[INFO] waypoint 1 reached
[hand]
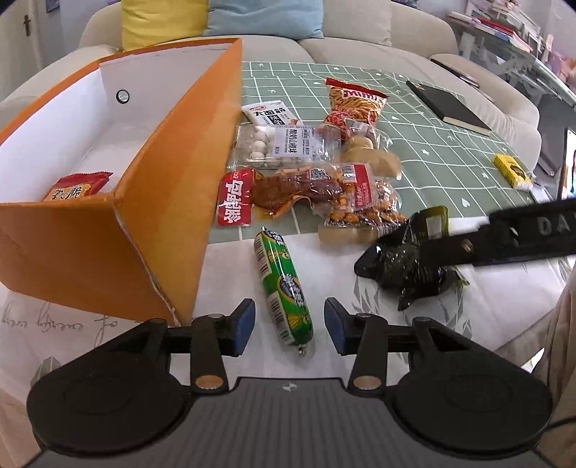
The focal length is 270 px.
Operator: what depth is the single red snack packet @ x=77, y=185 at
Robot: Approximately 20.1 cm.
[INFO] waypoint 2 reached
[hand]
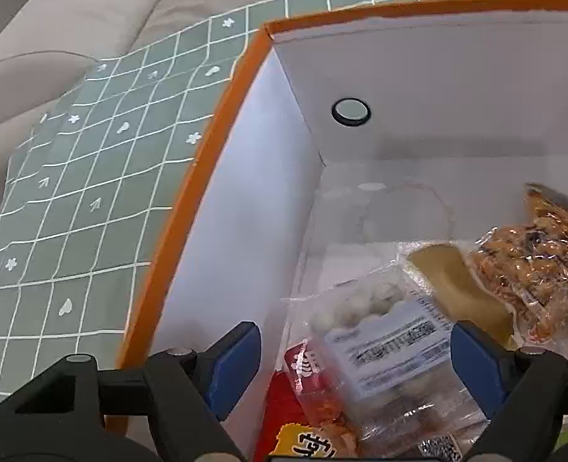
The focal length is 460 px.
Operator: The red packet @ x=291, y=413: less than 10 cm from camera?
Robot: No
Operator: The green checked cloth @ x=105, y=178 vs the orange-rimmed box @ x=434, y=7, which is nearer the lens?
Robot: The orange-rimmed box, by the look of it.
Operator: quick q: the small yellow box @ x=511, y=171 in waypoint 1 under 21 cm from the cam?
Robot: No
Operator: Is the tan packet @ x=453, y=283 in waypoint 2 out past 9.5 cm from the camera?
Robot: Yes
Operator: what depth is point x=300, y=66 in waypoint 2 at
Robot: I'd say 24.2 cm.
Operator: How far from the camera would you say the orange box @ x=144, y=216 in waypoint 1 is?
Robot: Close to 9.3 cm.
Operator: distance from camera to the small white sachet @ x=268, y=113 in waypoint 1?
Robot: Depth: 32.5 cm.
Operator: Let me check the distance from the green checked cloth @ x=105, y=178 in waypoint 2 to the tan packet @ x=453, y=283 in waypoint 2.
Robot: Straight line: 32.2 cm.
